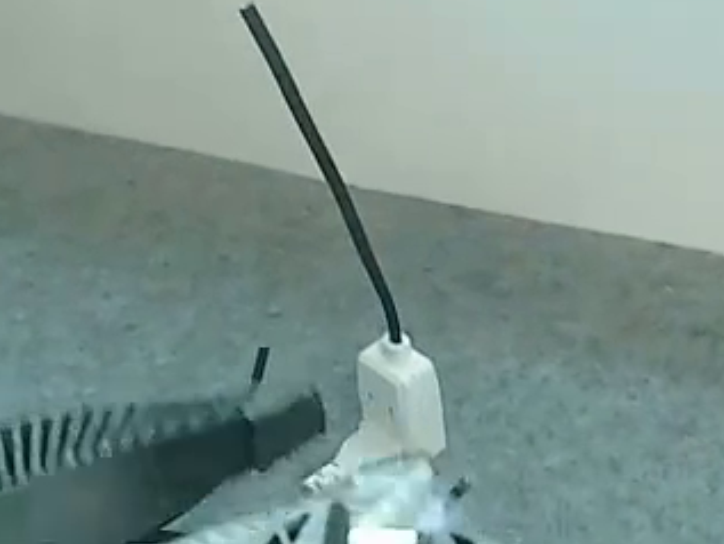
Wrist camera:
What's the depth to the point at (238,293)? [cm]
Roughly 50.6 cm.
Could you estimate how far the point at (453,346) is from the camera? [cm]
Somewhere near 46.3 cm.
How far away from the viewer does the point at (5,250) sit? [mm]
The camera is 552 mm from the point at (5,250).
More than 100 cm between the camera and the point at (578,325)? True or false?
False.
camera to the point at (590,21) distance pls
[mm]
The point at (590,21) sits about 481 mm away.
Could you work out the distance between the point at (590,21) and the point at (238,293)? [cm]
It's about 21.1 cm.
